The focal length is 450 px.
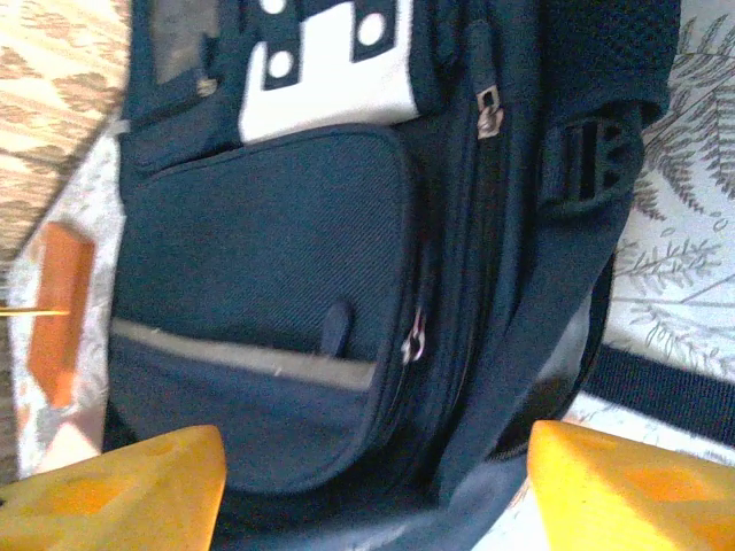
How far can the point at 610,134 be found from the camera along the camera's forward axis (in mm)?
147

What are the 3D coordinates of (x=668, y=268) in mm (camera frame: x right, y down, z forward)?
(120, -3, 179)

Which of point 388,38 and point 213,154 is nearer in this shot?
point 388,38

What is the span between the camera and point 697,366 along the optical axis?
0.172 m

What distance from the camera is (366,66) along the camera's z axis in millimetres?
205

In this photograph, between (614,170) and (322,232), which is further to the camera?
(322,232)

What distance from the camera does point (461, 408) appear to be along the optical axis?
0.534ft

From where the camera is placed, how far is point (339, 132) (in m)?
0.197

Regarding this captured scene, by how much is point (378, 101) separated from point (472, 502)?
17.4 cm

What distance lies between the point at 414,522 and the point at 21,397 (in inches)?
30.29

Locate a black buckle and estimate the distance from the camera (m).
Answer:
(592, 161), 0.150 m

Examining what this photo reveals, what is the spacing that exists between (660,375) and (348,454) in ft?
0.421

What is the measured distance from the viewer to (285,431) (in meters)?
0.182

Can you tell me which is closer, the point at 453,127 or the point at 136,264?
the point at 453,127

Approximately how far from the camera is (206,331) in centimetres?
24.1

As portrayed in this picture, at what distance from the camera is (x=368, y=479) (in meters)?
0.168

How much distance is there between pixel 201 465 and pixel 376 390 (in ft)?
0.273

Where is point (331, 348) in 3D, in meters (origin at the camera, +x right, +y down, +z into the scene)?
(-0.016, 0.029, 0.178)
